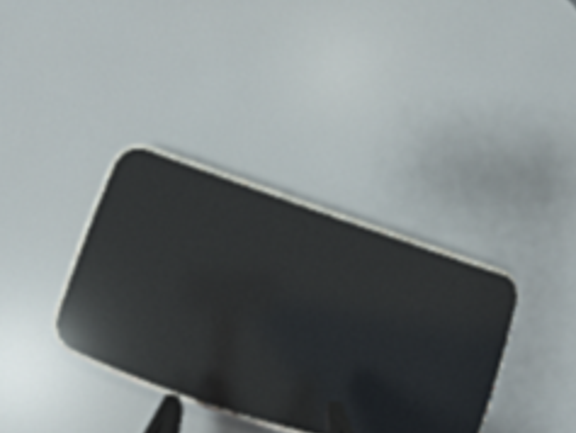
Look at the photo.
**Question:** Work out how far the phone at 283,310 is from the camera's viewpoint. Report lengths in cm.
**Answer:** around 13.5 cm

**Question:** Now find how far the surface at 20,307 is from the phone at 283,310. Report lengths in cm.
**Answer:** around 9.0 cm

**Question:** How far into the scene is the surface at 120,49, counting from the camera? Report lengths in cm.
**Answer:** around 15.1 cm

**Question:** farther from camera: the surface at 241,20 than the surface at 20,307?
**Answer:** yep

